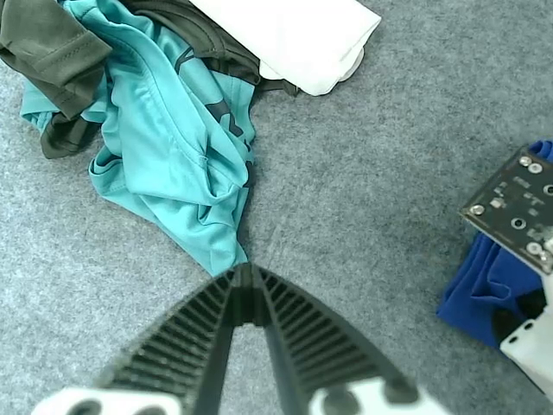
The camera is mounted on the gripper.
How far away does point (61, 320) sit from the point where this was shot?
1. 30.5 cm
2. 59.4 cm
1
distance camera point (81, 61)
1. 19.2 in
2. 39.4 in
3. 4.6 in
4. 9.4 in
4
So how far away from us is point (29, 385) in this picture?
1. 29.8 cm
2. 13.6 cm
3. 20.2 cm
1
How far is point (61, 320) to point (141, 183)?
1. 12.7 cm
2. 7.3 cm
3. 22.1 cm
1
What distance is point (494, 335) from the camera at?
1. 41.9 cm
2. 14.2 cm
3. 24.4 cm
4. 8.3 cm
3
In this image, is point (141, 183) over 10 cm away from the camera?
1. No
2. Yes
2
